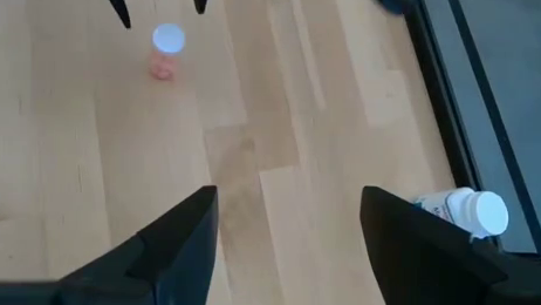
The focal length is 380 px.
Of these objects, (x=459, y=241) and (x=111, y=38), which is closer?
(x=459, y=241)

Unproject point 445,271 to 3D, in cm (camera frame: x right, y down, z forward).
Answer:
(3.1, 2.1, 6.8)

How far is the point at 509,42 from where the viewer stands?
6.358ft

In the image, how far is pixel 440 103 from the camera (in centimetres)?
46.5

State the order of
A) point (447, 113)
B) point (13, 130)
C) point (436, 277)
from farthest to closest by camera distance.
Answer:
point (447, 113), point (13, 130), point (436, 277)

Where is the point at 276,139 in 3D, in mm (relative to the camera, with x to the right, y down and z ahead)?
(6, -14, 386)

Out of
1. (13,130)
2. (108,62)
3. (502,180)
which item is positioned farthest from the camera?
(502,180)

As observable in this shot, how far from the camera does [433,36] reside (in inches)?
18.89

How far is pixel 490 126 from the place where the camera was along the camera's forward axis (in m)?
1.71

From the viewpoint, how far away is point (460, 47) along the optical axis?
1.77 meters

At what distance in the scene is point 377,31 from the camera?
47.0cm

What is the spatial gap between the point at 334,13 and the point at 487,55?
1729mm

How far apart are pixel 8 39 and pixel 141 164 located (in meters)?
0.16

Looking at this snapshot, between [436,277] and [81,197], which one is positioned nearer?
[436,277]

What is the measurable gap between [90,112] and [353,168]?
0.27 metres

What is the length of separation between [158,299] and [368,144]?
0.39m

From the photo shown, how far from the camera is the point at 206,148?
35.7 cm

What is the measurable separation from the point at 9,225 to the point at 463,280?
1.062ft

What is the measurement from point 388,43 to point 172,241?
45.8 centimetres

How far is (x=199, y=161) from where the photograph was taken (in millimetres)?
352

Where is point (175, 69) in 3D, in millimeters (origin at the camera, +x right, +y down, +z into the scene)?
(-93, -80, 359)

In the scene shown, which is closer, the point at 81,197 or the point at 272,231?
the point at 81,197

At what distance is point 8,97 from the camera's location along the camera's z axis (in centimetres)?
30.3
